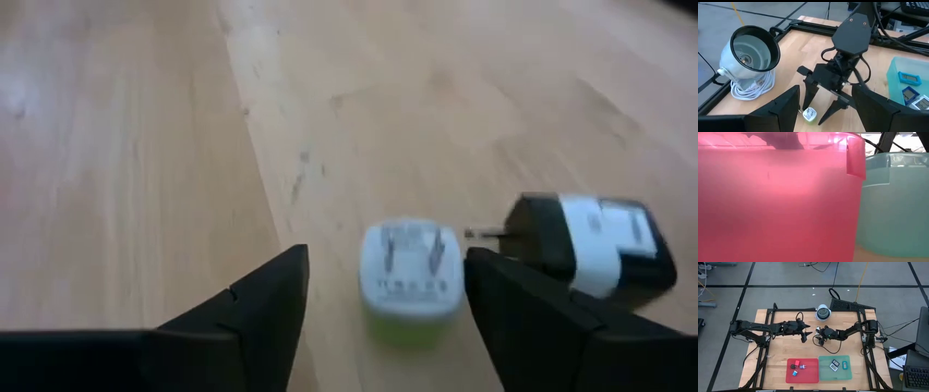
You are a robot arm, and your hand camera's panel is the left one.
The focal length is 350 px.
Input: Say the depth of point (437,305).
A. 139 mm
B. 91 mm
Output: B
Input: How far apart, point to point, are the small white plug at (407,280) and point (237,124)?
A. 132 mm
B. 85 mm
Output: A
Input: At what distance from the camera does the small white plug at (407,280) appear?
A. 201 mm
B. 92 mm
Output: B
Input: How far are point (131,125) and point (214,28) from each other?
A. 71 mm
B. 103 mm
Output: B
Input: Give the depth of point (214,28) relative to the camera.
A. 248 mm
B. 169 mm
C. 116 mm
Output: A
Input: Work out how far point (430,85) is from the camera's viewpoint.
A. 194 mm
B. 418 mm
Output: A
Input: Which object lies further away from the lens, point (237,124) or point (512,219)?
A. point (237,124)
B. point (512,219)
Output: A
Input: Tell me how far into the scene point (3,213) sits, measured from the camera.
A. 549 mm
B. 294 mm
C. 158 mm
Output: C
